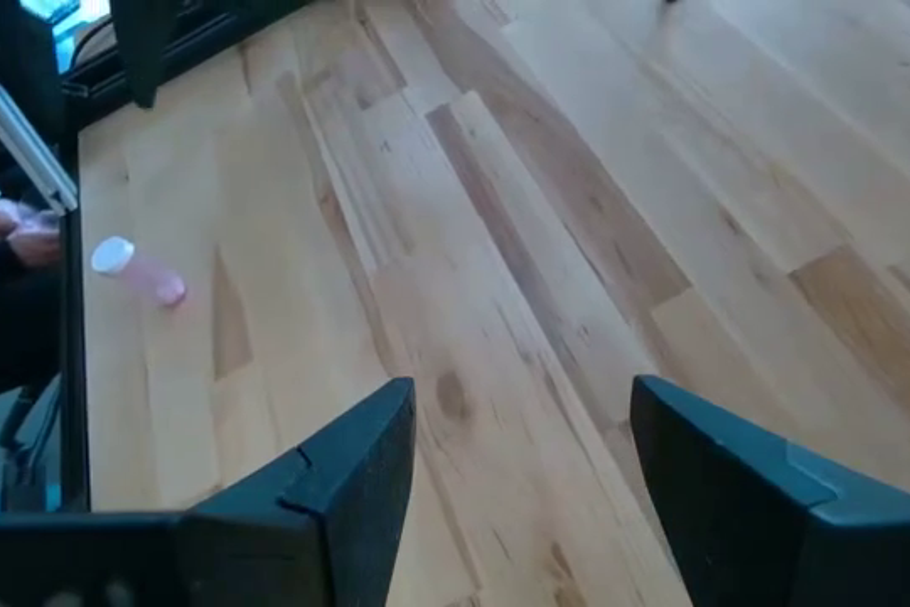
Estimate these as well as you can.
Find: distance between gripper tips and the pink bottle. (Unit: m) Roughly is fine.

approx. 0.36 m

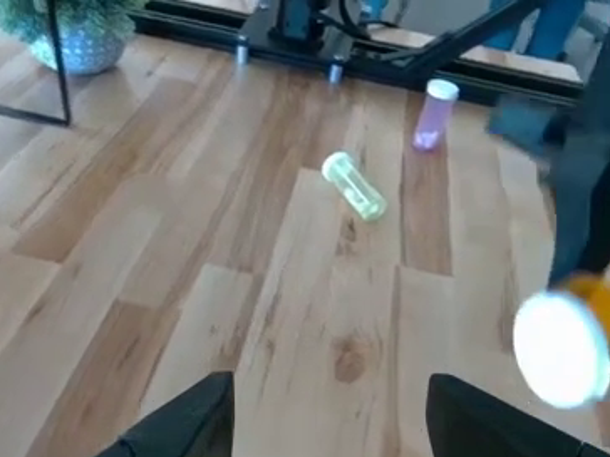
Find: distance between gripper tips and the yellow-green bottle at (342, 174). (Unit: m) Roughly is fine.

approx. 0.36 m

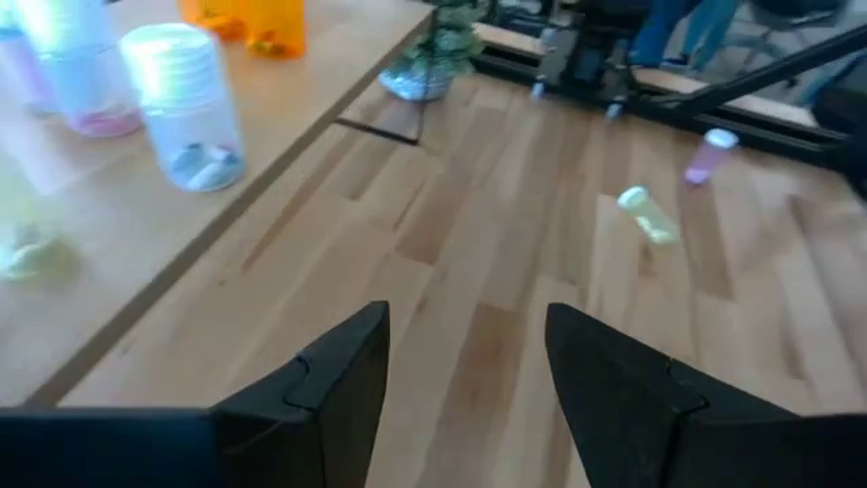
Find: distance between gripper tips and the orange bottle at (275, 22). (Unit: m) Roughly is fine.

approx. 0.26 m

